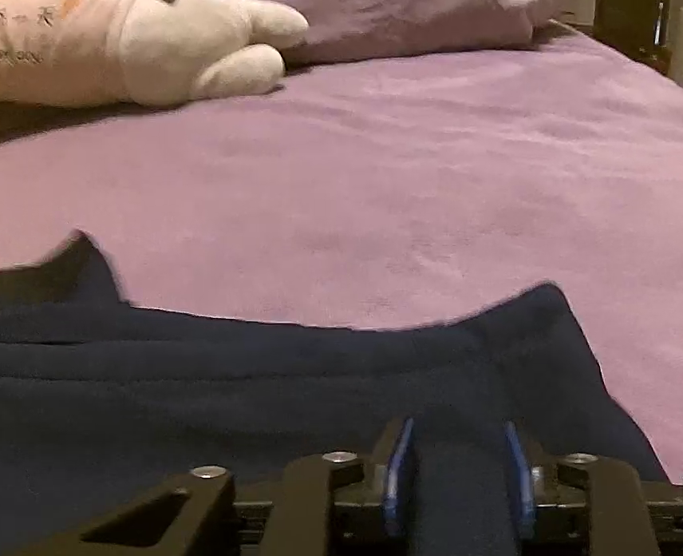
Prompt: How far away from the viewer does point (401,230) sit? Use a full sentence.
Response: Relative to the camera, point (401,230) sits at a depth of 326 millimetres.

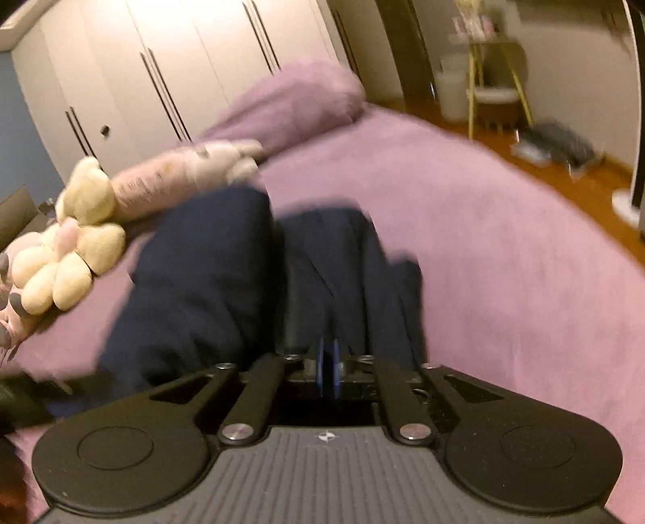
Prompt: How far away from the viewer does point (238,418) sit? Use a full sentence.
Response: Relative to the camera, point (238,418) sits at a depth of 61 millimetres.

